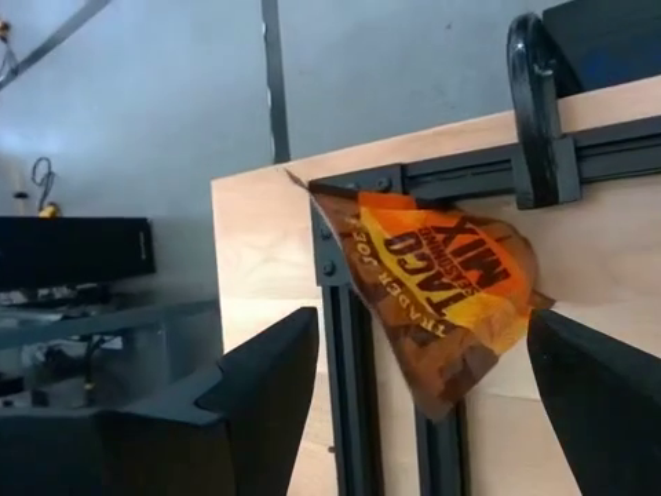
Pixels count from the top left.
Estimate the camera's range to the black frame rail at (346, 360). Use m. Number only.
0.249
What's the camera's distance to the red-orange spice packet at (442, 295)? Use m. Number only.
0.145
From where this photo was taken, how far away is the clamp at (539, 110)? Use m. Number only.
0.168
If I'm looking through this camera, how far away is the spot at pixel (599, 269)? Use m. Number only.
0.184
For my depth test, please say which of the spot at pixel (519, 81) and the spot at pixel (32, 141) is the farther object.
spot at pixel (32, 141)
